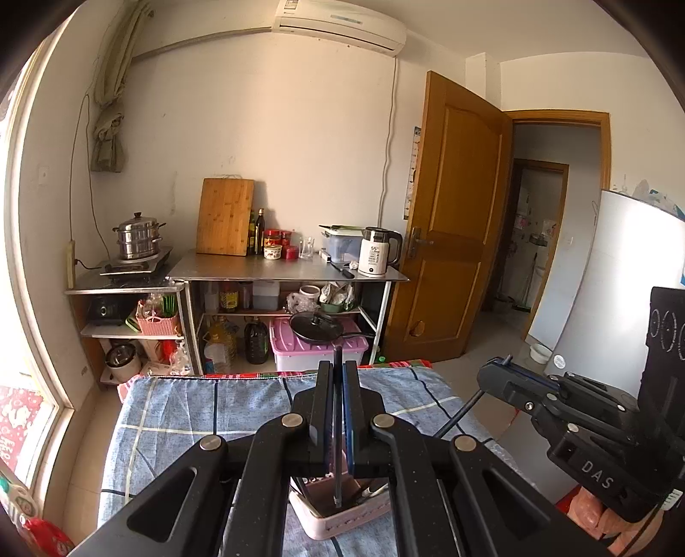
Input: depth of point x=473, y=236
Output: Looking through the camera, point x=473, y=236 is about 5.0 feet away.
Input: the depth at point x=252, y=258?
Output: The estimated depth of point x=252, y=258 from the camera is 4.6 feet.
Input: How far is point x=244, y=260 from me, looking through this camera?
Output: The depth of point x=244, y=260 is 4.4 feet.
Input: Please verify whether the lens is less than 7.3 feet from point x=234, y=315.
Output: yes
